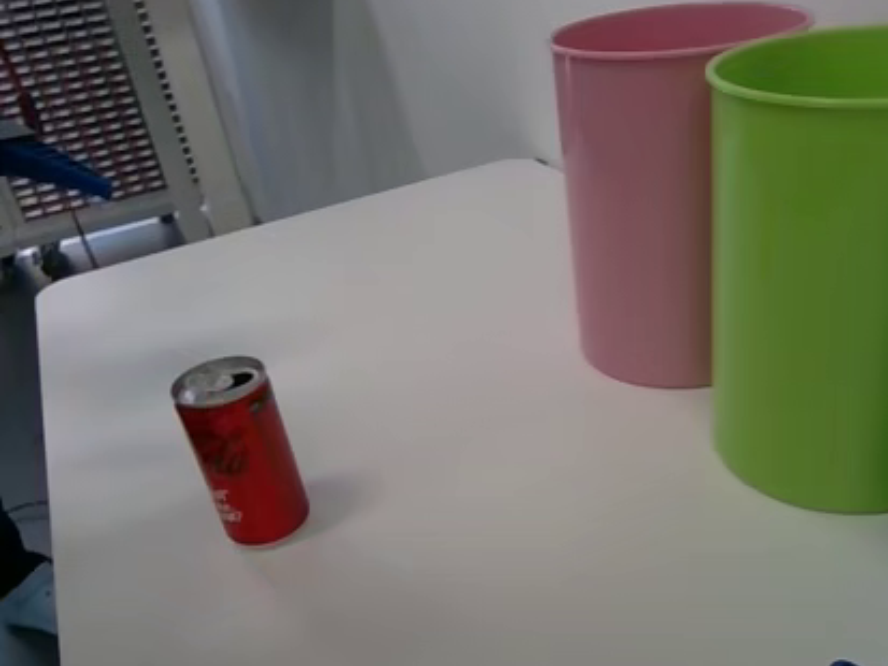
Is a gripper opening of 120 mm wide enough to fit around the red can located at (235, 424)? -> Yes.
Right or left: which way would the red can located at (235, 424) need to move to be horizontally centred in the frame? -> right
